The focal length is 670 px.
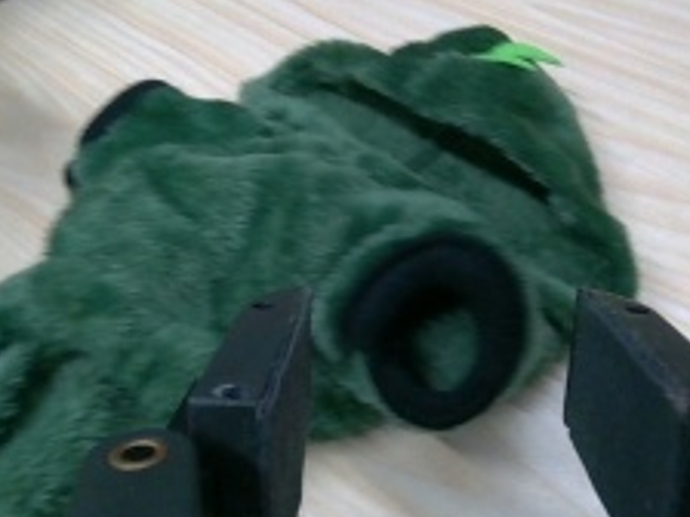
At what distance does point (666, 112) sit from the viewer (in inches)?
9.40

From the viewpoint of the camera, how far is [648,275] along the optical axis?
0.657ft

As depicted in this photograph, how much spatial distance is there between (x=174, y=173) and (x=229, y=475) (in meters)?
0.127

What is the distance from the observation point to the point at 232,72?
28.7 centimetres

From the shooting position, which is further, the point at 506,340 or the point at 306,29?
the point at 306,29

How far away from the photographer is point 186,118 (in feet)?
0.695

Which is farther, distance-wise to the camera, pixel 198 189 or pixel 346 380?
pixel 198 189

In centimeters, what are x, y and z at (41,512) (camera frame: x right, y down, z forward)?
(-7.1, 6.0, 15.7)

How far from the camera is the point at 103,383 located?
0.169 metres

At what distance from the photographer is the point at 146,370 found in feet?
0.541

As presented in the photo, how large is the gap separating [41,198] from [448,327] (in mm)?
175

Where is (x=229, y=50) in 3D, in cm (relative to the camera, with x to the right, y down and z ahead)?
(-4.9, -9.0, 29.6)

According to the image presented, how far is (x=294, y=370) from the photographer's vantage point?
0.084 m

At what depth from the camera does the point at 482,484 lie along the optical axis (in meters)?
0.171

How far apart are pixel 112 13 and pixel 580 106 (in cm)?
22.1

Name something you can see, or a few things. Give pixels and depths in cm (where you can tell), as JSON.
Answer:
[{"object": "round black cuff", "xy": [438, 330], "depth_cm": 15.8}, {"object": "small bright green tag", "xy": [522, 60]}]

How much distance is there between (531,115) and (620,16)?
0.348ft

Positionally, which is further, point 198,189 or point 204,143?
point 204,143
